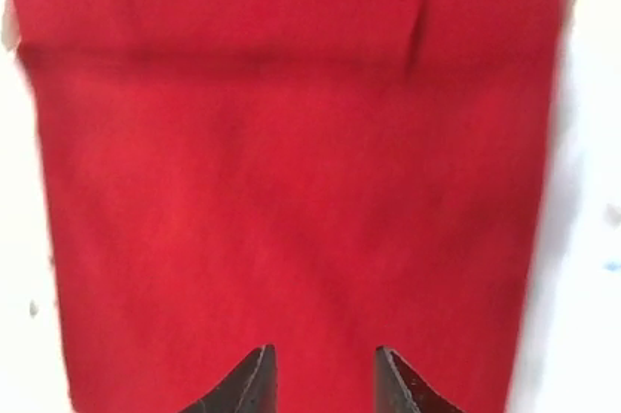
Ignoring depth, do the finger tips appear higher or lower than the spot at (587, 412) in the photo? Higher
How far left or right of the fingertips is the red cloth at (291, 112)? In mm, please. 12 mm to the left
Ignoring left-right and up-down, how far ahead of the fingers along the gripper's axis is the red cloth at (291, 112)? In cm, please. Roughly 10.3 cm
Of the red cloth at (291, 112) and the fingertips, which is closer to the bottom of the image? The fingertips
